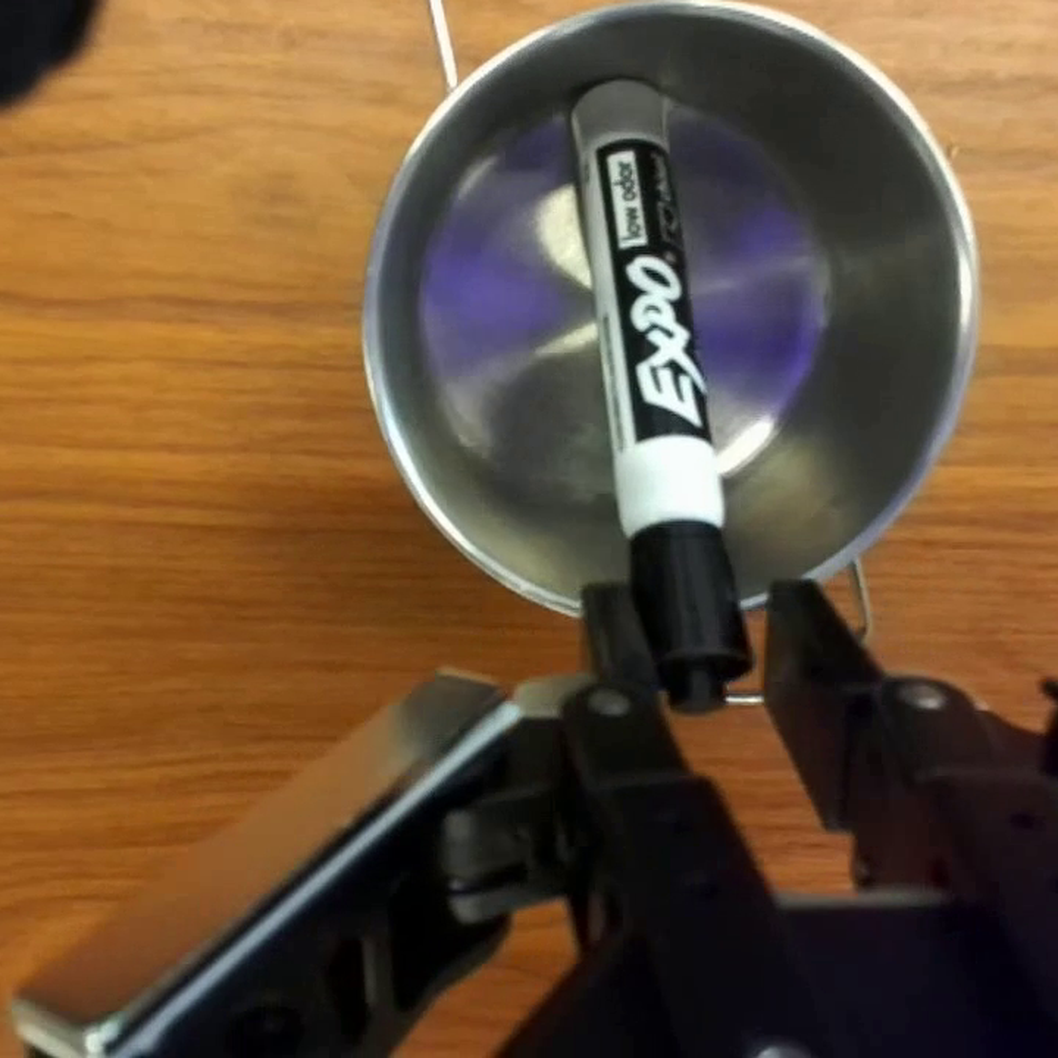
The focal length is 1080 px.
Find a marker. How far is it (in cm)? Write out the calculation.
Location: (669, 490)
Endpoints: (607, 403), (706, 388)
Size in the image = √((706 - 607)² + (403 - 388)²) = 100 px
True size ≈ 1.6 cm
Distance = focal length · true size / size in the image = 1080 · 1.6 / 100 = 17.3 cm
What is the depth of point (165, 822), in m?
0.268
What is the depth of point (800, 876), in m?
0.092
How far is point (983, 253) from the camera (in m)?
0.239
